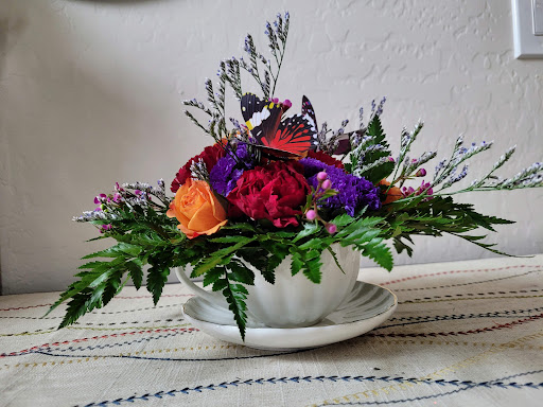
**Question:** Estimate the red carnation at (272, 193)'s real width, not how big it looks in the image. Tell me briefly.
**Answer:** 5.6cm, roughly.

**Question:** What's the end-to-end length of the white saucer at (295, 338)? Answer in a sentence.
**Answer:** My estimate is 15.3cm.

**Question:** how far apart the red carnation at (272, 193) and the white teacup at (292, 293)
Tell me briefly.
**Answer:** 7.4cm or so.

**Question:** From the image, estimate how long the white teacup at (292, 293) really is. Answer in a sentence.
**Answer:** I'd put the white teacup at (292, 293) at 11.9cm.

